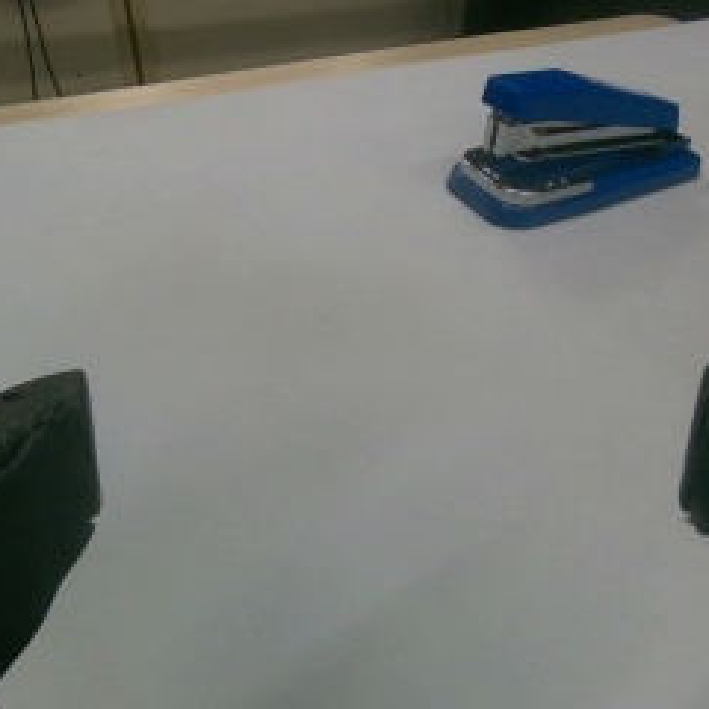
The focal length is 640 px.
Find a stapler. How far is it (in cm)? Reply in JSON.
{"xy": [583, 149], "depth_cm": 30.5}
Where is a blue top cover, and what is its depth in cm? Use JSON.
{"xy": [547, 96], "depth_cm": 27.6}
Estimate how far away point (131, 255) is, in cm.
27.4
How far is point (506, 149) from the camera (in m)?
0.292
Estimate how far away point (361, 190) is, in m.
0.321
